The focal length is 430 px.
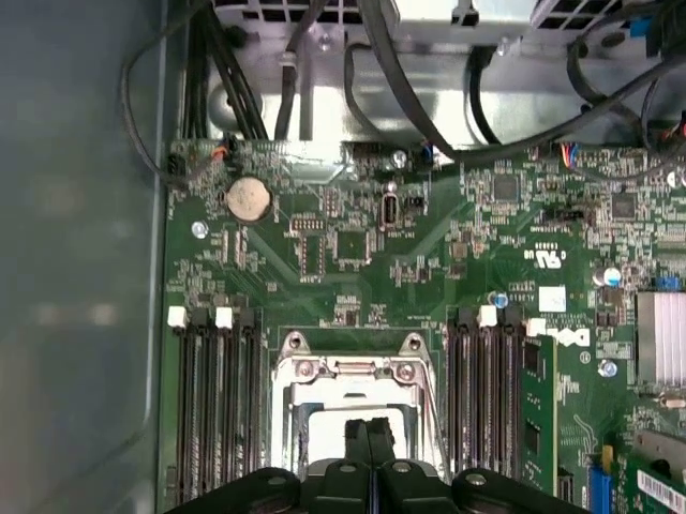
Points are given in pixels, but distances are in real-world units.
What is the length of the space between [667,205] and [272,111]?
204mm

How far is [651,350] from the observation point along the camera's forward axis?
19.4cm

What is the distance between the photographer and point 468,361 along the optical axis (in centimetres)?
19.9

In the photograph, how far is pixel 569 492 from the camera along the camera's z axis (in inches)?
7.53

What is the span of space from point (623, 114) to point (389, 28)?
0.458 feet

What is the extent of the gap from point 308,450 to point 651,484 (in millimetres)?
140

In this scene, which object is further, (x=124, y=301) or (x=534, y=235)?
(x=534, y=235)

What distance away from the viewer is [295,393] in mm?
193

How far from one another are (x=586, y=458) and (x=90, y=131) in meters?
0.253

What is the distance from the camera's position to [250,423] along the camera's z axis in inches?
7.75

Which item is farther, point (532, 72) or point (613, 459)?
point (532, 72)

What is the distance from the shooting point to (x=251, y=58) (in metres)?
0.226

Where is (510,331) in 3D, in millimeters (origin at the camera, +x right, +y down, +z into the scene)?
(75, 31, 189)

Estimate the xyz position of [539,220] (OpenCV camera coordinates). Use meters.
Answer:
(0.096, -0.021, 0.206)

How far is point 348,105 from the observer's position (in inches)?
8.73

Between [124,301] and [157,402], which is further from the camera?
[157,402]

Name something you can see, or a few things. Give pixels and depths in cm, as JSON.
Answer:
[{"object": "green motherboard", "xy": [429, 257], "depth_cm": 20.4}]

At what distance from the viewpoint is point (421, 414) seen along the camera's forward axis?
0.197 m
